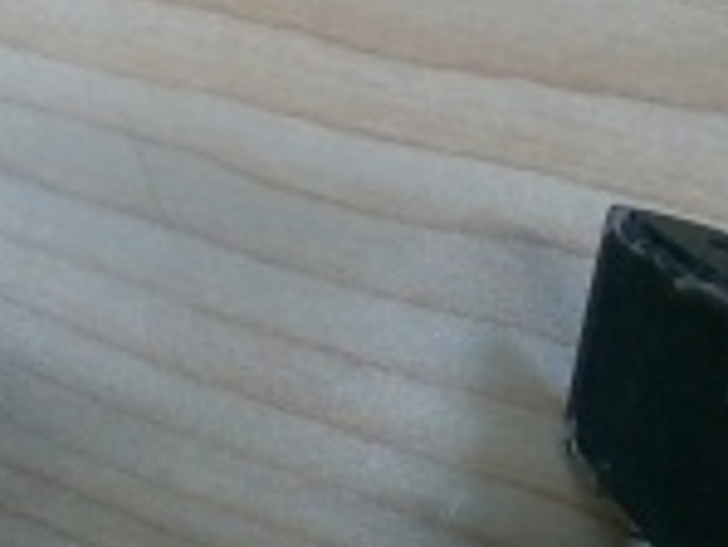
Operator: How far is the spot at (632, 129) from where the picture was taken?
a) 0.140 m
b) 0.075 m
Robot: a
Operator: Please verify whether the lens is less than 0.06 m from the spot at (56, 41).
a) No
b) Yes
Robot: a
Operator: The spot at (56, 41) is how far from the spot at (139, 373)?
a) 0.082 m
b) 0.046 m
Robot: b
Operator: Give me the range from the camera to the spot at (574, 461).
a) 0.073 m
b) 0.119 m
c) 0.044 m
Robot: b
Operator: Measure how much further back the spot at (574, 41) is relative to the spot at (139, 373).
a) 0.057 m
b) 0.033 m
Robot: b
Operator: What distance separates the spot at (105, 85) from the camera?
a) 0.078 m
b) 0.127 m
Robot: b
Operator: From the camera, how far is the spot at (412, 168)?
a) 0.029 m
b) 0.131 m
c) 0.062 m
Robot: b
